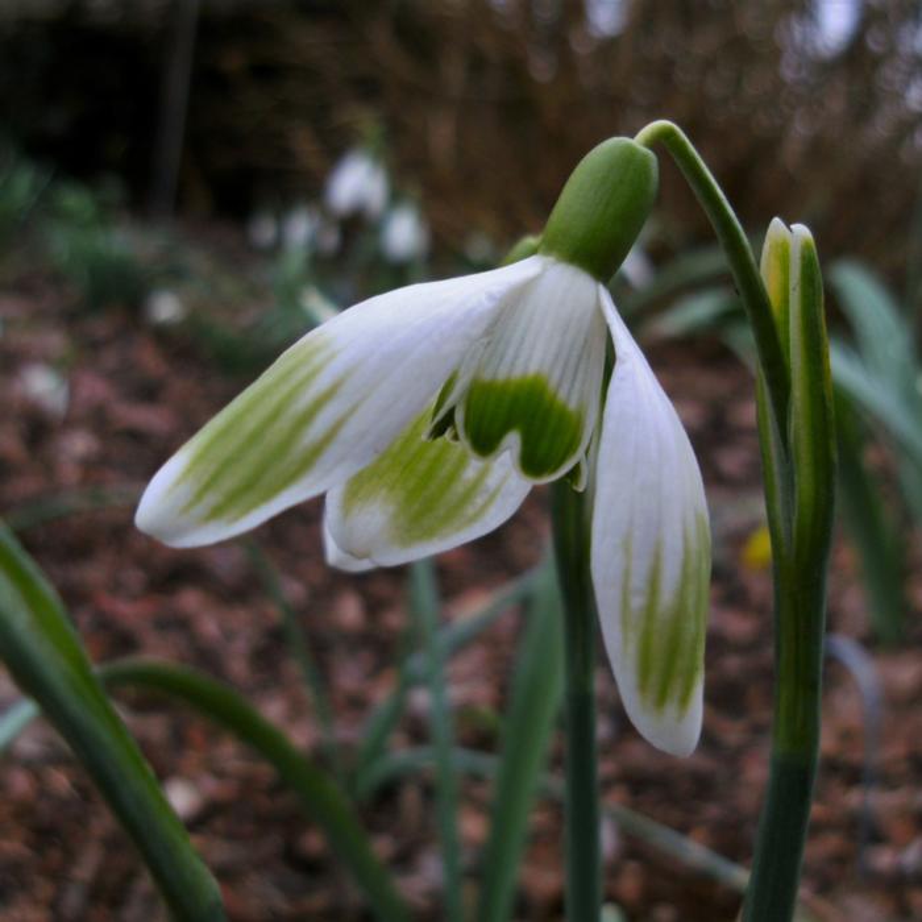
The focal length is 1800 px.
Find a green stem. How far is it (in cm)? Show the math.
Pixel: (577, 706)
Edges: (569, 485), (585, 920)
Apparent size = √((585 − 569)² + (920 − 485)²) = 435 px
Physical size ≈ 2.6 cm
Distance = focal length × physical size / apparent size = 1800 × 2.6 / 435 = 10.8 cm
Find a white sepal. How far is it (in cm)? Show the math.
Pixel: (651, 549)
Edges: (603, 289), (667, 751)
Apparent size = √((667 − 603)² + (751 − 289)²) = 466 px
Physical size ≈ 2.3 cm
Distance = focal length × physical size / apparent size = 1800 × 2.3 / 466 = 8.9 cm
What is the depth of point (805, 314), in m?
0.095
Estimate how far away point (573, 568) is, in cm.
10.5
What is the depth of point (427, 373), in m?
0.091
